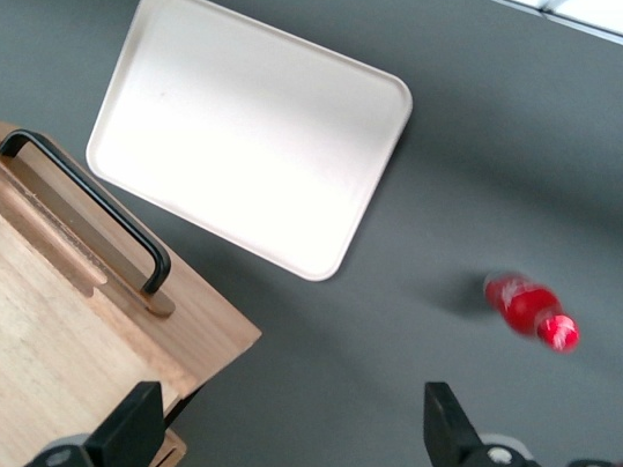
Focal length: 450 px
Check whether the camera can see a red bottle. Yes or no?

yes

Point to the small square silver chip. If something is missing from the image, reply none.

none

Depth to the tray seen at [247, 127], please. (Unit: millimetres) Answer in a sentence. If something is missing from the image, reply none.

The range from the camera to the tray seen at [247, 127] is 574 millimetres.

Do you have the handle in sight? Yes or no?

yes

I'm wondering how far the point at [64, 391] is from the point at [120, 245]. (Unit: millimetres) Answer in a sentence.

Measured in 3D, the distance from the point at [120, 245] to the point at [64, 391] is 173 millimetres.

